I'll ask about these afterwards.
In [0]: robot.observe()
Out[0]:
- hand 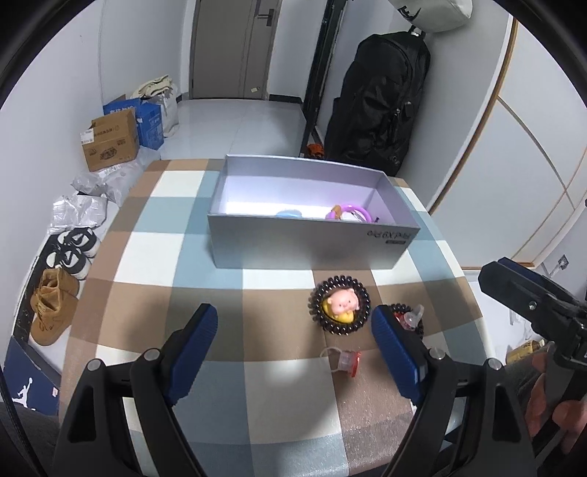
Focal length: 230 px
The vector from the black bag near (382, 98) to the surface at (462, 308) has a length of 42cm.
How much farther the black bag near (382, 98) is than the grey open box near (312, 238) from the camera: 20cm.
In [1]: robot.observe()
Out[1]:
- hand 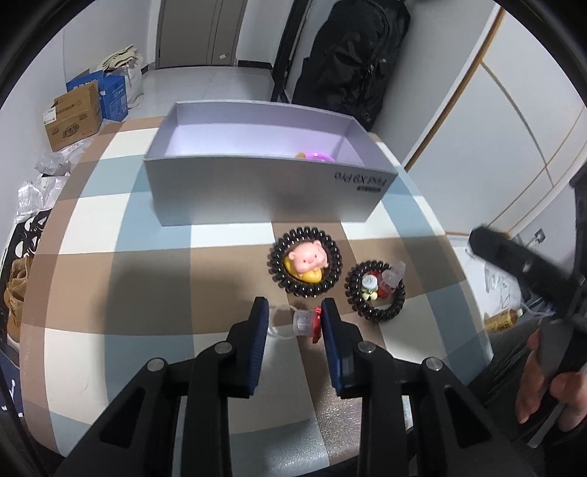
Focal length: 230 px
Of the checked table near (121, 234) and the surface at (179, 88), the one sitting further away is the surface at (179, 88).
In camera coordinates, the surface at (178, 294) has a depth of 13cm.
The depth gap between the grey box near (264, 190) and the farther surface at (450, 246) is 8cm.
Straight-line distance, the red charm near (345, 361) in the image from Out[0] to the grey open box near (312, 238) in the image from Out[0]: 10cm.
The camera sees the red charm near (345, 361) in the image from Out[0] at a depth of 14cm.
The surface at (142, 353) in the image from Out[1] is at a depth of 10cm.
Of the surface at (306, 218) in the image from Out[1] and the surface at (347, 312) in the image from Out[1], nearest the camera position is the surface at (347, 312) in the image from Out[1].
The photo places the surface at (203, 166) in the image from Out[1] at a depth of 12cm.
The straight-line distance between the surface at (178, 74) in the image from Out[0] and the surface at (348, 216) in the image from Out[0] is 247cm.
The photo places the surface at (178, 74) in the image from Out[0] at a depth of 154cm.
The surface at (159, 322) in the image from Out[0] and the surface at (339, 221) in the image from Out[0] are 16cm apart.
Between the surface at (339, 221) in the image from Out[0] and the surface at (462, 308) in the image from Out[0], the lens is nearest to the surface at (339, 221) in the image from Out[0].
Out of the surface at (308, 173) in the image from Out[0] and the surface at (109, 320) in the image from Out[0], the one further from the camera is the surface at (308, 173) in the image from Out[0].
